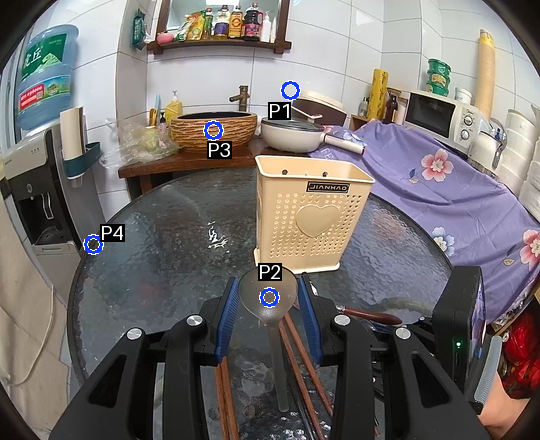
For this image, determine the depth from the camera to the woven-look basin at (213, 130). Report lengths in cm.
About 67.7 cm.
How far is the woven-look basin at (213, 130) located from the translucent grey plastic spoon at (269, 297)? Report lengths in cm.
About 70.7 cm.
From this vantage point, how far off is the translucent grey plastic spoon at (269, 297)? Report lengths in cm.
About 12.9 cm.
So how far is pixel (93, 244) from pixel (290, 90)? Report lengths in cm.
About 118.9 cm.
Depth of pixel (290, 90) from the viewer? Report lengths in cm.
About 101.1 cm.
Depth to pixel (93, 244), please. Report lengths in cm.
About 29.5 cm.
